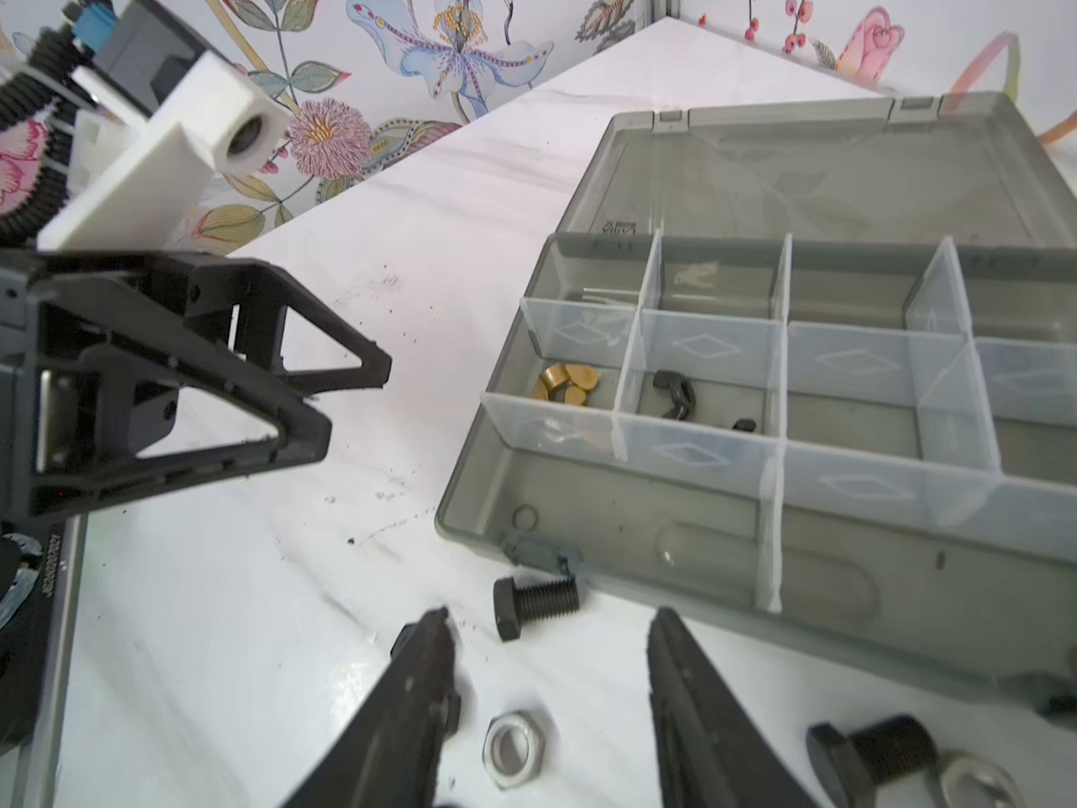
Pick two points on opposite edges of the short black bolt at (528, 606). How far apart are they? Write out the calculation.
Real span ~ 4.1 cm
Opposite edges: (494, 610), (580, 601)
Span in pixels = sqrt((580 - 494)**2 + (610 - 601)**2) = 86 px
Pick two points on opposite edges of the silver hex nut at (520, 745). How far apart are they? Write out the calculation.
Real span ~ 2.7 cm
Opposite edges: (483, 762), (543, 736)
Span in pixels = sqrt((543 - 483)**2 + (762 - 736)**2) = 65 px
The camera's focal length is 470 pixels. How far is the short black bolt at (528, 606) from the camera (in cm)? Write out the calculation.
Distance = focal length * real span / span in pixels = 470 * 4.1 / 86 = 22.4 cm
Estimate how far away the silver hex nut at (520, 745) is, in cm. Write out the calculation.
Distance = focal length * real span / span in pixels = 470 * 2.7 / 65 = 19.5 cm
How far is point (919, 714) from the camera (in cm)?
18.5
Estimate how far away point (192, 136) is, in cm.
16.2
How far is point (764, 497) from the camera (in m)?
0.223
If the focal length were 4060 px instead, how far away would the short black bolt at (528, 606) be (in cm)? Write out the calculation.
Distance = focal length * real span / span in pixels = 4060 * 4.1 / 86 = 193.6 cm
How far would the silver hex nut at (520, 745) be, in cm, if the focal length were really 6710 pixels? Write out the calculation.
Distance = focal length * real span / span in pixels = 6710 * 2.7 / 65 = 278.7 cm
